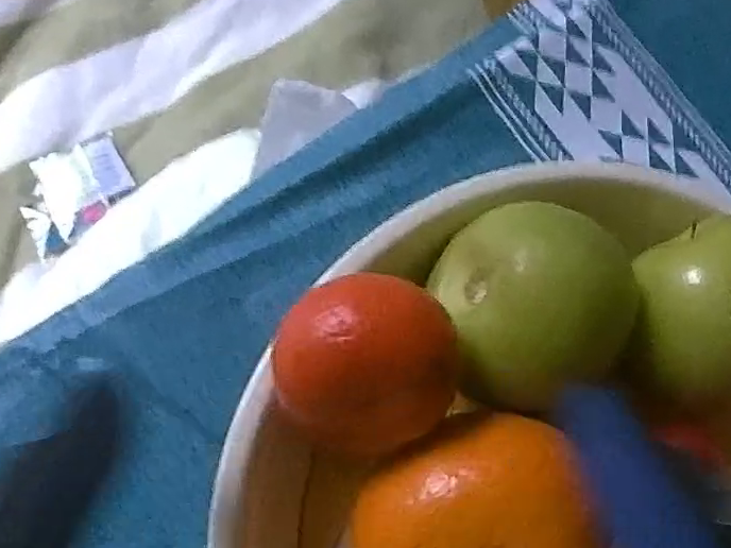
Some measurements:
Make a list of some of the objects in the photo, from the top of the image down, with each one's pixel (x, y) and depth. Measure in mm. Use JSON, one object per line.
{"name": "white plastic wrapper", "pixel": [74, 189], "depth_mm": 391}
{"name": "green apple", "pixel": [540, 297], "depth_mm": 137}
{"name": "orange fruit", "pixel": [363, 364], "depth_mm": 121}

